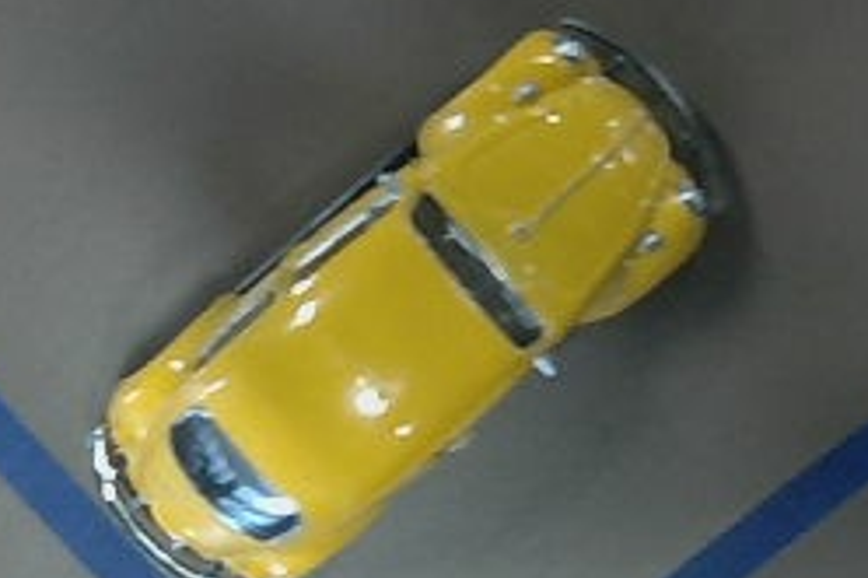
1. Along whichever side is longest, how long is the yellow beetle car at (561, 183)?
129 millimeters
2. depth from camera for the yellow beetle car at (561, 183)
273 millimeters
